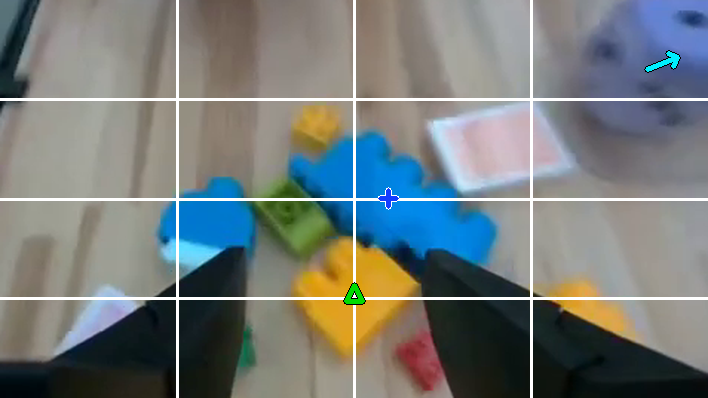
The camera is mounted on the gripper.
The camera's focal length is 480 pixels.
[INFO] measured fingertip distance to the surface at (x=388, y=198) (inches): 9.2
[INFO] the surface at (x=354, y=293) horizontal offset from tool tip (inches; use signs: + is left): -1.1
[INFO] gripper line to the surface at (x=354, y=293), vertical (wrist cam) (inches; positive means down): +4.5
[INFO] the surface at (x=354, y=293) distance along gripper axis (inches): 6.5
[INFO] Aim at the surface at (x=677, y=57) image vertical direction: up
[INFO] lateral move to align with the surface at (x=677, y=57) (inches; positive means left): -9.6
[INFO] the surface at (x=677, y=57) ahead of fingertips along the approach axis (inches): 9.1
